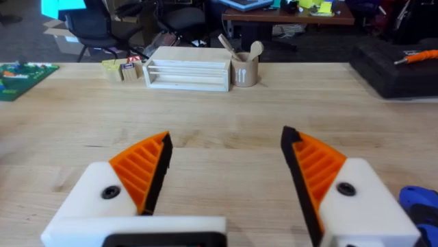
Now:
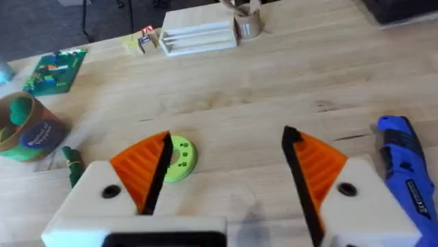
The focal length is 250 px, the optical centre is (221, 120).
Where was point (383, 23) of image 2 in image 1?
[386, 98]
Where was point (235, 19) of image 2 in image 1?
[231, 62]
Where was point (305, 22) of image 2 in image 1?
[304, 83]
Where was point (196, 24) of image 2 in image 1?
[189, 60]
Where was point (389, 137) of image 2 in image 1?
[421, 216]
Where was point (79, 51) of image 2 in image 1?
[49, 65]
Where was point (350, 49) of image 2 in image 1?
[353, 114]
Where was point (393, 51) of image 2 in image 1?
[400, 123]
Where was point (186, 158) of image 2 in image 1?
hidden
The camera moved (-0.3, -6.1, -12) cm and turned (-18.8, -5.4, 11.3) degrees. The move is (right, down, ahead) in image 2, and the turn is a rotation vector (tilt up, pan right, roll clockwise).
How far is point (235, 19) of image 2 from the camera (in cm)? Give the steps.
Match in image 1: (231, 62)
Lens distortion: small
With the camera's turn undone = (231, 62) rotated by (18.8, 5.4, -11.3) degrees = (236, -39)
Disparity in y = -39 - 19 = -58 px
Pixels from centre = -39 - 120 = -159 px
Depth = (focal length * move down - pixels from centre * move ahead) / disparity = (250 * (-6.1) - (-159) * (-12)) / (-58) = (-1525 - 1908) / (-58) = -3433 / (-58) = 59.2 cm
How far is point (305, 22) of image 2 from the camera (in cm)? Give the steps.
Match in image 1: (304, 83)
Lens distortion: small
With the camera's turn undone = (304, 83) rotated by (18.8, 5.4, -11.3) degrees = (324, -33)
Disparity in y = -33 - 22 = -55 px
Pixels from centre = -33 - 120 = -153 px
Depth = (focal length * move down - pixels from centre * move ahead) / disparity = (250 * (-6.1) - (-153) * (-12)) / (-55) = (-1525 - 1836) / (-55) = -3361 / (-55) = 61.1 cm
